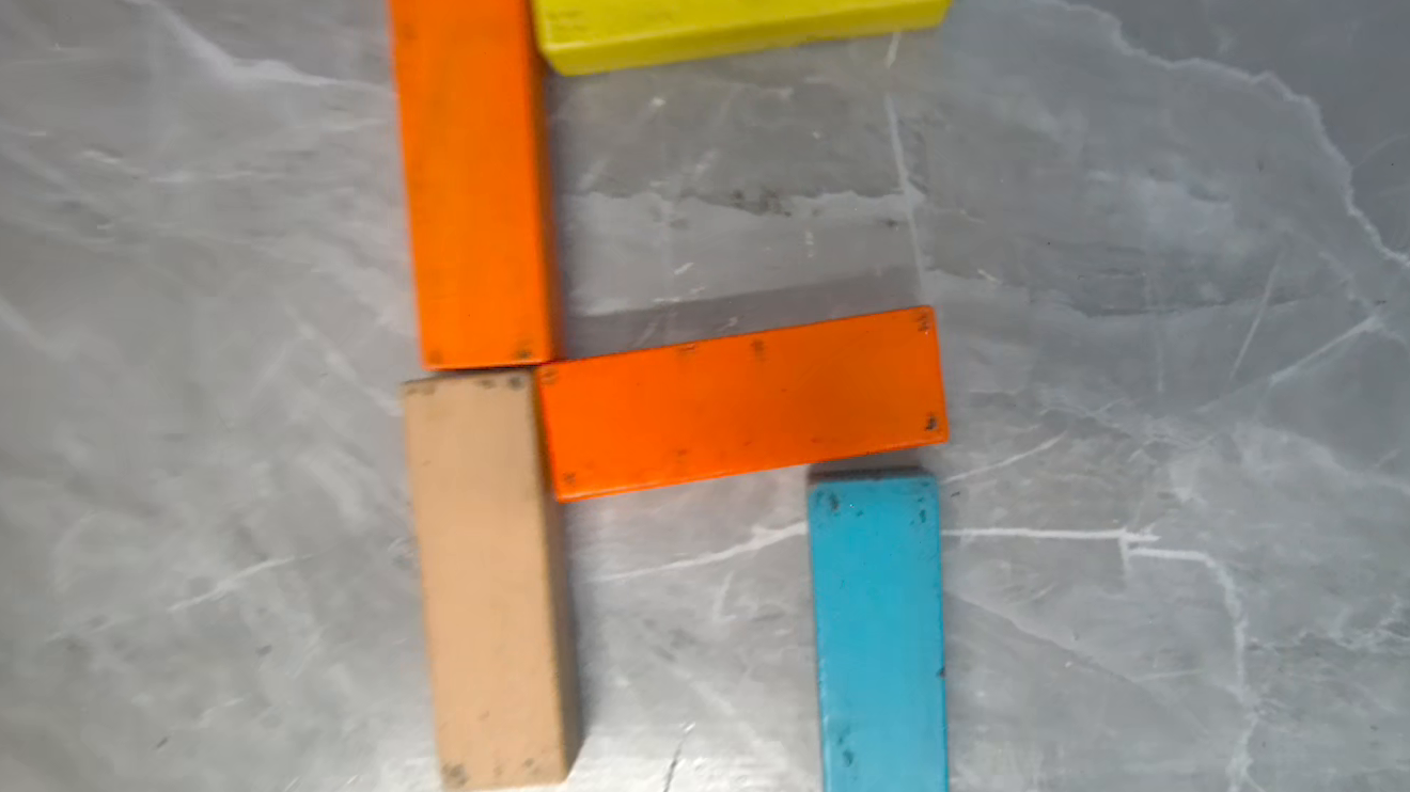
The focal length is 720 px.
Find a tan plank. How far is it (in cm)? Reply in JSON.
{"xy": [496, 597], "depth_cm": 16.5}
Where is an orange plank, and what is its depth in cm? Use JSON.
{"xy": [466, 97], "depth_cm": 15.6}
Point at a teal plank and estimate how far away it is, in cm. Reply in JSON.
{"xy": [883, 680], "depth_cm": 16.8}
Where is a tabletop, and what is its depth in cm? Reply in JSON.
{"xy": [1325, 371], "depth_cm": 17.7}
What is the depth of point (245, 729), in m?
0.181
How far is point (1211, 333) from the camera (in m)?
0.176
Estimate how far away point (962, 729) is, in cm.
18.4
